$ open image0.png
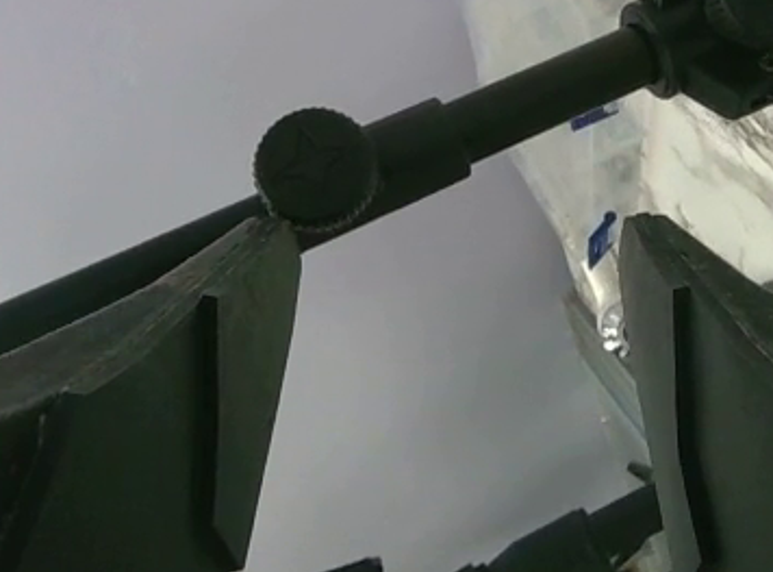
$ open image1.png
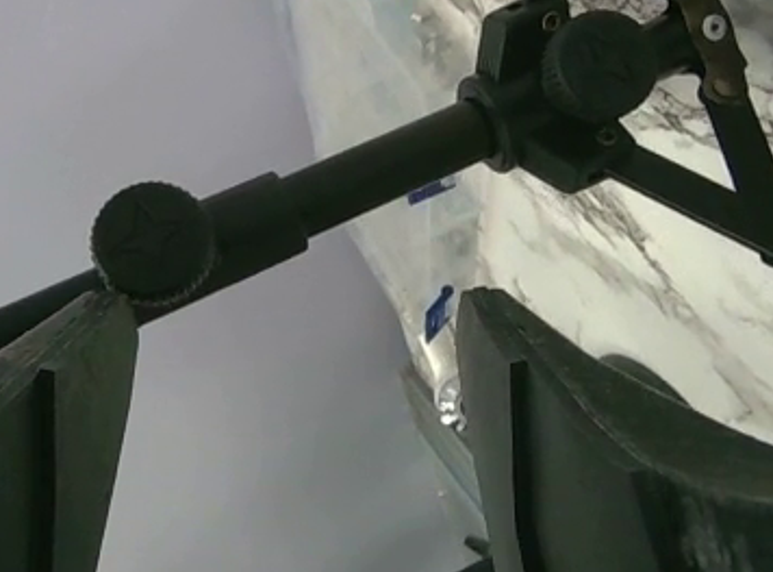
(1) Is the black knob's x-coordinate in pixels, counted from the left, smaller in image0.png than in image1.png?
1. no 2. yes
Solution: 1. no
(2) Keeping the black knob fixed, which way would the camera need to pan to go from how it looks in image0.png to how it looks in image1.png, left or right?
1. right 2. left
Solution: 1. right
